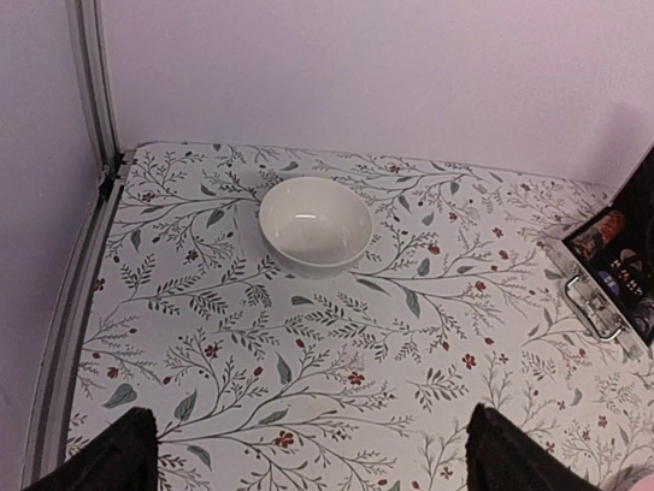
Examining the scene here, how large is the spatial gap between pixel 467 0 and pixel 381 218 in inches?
11.66

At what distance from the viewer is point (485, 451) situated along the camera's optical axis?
0.084 meters

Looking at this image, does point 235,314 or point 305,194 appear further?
point 305,194

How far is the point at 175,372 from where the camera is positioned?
34.6cm

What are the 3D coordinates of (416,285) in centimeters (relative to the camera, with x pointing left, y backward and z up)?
(-10.2, -46.0, -4.6)

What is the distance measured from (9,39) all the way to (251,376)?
1.238 feet

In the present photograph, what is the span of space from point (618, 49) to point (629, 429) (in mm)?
526

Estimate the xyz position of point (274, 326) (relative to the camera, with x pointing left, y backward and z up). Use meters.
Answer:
(0.052, -0.396, -0.080)

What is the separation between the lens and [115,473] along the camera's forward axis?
0.070 meters

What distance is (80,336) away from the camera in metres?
0.350

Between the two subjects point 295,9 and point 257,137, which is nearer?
point 295,9

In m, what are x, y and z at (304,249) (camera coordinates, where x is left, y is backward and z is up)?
(0.024, -0.439, -0.005)

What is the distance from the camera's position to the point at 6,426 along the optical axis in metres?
0.270

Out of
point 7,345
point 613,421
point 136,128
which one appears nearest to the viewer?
point 7,345

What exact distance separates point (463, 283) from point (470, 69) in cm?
28.1

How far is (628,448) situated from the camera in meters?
0.362

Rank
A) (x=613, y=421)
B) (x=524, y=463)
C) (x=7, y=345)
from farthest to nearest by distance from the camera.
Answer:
(x=613, y=421) > (x=7, y=345) > (x=524, y=463)

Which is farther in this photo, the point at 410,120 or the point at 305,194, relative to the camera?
the point at 410,120

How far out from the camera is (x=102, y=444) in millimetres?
72

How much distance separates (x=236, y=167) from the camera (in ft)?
1.720

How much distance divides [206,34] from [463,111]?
0.363m

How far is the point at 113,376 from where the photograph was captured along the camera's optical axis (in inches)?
12.94

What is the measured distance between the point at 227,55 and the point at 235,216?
7.72 inches
